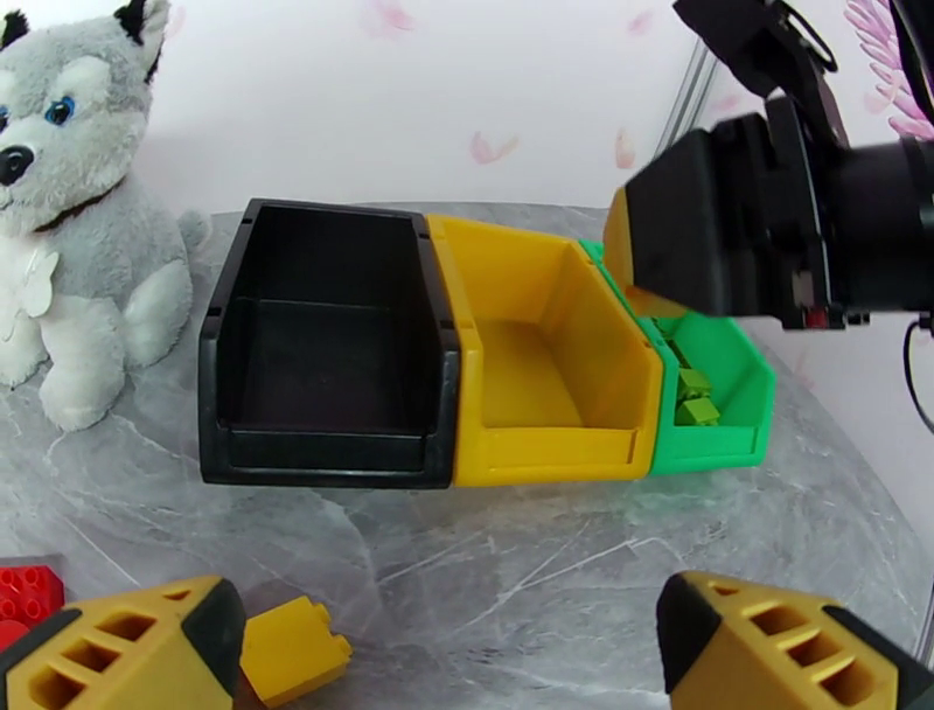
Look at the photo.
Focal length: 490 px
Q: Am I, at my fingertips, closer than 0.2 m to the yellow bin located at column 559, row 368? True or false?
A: False
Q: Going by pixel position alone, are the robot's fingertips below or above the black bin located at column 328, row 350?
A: Below
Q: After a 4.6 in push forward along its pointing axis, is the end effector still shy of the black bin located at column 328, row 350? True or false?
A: True
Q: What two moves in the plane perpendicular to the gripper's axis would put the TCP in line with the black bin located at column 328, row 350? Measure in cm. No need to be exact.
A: Left: 8 cm, down: 5 cm
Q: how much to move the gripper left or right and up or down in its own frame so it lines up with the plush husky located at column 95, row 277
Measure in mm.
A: Left: 182 mm, up: 36 mm
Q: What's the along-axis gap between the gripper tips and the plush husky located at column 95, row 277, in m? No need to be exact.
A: 0.13 m
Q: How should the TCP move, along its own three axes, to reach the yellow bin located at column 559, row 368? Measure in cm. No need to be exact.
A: Right: 8 cm, down: 8 cm, forward: 26 cm
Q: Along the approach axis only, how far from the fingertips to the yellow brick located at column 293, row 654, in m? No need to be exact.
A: 0.03 m
